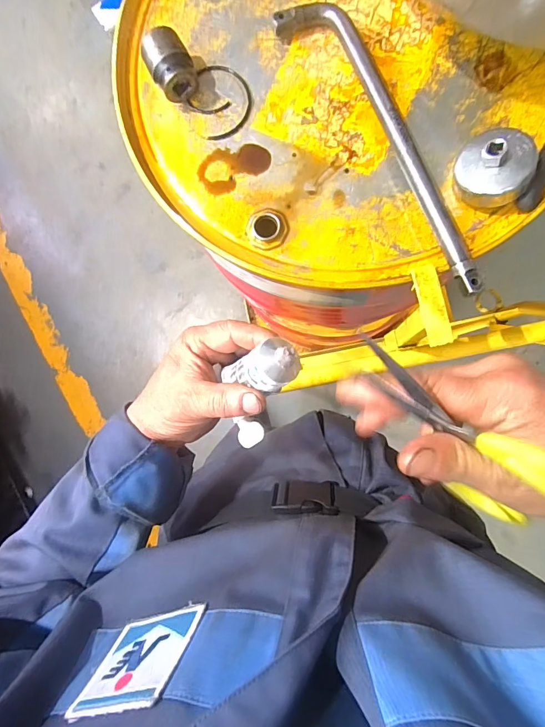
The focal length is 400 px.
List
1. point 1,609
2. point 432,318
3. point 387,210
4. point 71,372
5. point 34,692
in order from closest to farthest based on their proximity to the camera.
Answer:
1. point 34,692
2. point 1,609
3. point 432,318
4. point 387,210
5. point 71,372

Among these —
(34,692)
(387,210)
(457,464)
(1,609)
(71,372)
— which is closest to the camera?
(457,464)

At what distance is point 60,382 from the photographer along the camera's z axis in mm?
1453

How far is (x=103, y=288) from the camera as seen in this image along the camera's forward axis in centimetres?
146.6

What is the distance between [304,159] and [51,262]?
135.5cm

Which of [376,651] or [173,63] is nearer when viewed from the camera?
[376,651]

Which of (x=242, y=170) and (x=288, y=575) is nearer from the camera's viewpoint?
(x=288, y=575)

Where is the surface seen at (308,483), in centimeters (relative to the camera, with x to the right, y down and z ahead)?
(3.3, 10.9, 36.5)

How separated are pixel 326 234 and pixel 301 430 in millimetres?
227

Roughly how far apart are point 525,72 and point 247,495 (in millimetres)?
555

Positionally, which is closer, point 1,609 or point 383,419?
point 383,419

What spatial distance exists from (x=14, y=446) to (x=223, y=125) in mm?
1454

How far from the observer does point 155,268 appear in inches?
55.64

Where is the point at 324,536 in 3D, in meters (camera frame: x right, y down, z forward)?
(0.036, 0.118, 0.273)

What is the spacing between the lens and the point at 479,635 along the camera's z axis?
0.219 m

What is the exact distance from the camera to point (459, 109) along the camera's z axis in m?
0.459

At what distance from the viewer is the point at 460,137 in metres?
0.460

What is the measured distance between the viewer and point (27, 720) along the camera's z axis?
0.210 m

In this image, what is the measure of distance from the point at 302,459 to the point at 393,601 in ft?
0.595

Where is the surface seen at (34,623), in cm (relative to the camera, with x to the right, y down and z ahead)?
(-17.5, 19.1, 29.4)

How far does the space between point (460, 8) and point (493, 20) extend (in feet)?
0.107

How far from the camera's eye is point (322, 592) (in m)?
0.238

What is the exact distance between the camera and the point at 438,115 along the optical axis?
1.518ft
